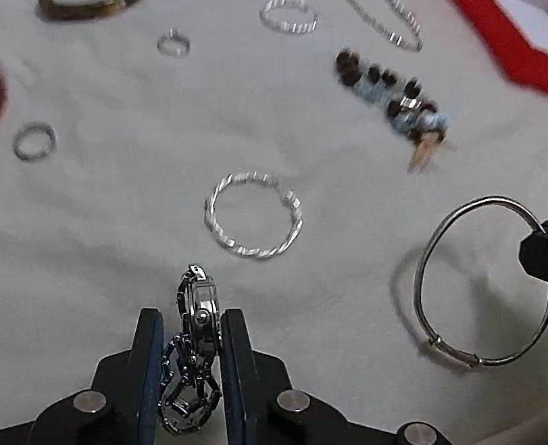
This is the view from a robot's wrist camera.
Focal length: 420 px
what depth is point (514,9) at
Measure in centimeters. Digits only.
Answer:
39.8
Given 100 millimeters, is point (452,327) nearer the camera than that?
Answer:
no
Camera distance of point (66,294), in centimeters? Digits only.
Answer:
13.9
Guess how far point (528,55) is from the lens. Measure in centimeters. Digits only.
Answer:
26.7
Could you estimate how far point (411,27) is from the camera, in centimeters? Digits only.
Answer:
29.5
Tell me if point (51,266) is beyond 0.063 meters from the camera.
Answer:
yes
